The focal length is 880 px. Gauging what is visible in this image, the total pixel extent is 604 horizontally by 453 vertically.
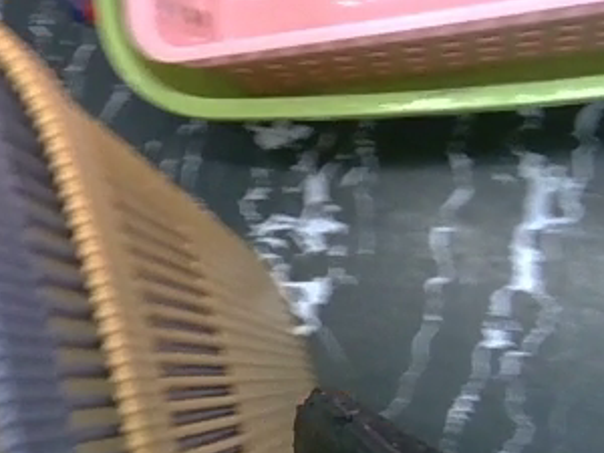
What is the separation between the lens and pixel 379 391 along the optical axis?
437 millimetres

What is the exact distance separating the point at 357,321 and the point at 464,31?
0.515ft

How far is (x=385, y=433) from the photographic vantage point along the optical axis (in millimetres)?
122

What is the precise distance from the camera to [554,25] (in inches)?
13.54

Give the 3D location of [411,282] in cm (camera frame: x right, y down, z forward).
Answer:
(5.0, 2.8, 44.1)

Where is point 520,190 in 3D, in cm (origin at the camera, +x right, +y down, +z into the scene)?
(9.6, -1.5, 43.9)

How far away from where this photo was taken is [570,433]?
1.377ft

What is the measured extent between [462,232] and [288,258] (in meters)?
0.082

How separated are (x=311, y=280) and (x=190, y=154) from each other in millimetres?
94

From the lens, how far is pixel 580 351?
0.424m

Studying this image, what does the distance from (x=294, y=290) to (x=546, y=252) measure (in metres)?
0.115

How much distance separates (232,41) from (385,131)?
129 millimetres

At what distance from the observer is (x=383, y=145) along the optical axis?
17.83 inches

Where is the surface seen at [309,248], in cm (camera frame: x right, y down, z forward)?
(0.1, 1.2, 45.3)

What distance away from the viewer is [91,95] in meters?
0.487

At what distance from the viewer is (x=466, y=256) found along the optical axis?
43.9 centimetres

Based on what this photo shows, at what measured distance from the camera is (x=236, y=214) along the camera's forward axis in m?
0.463
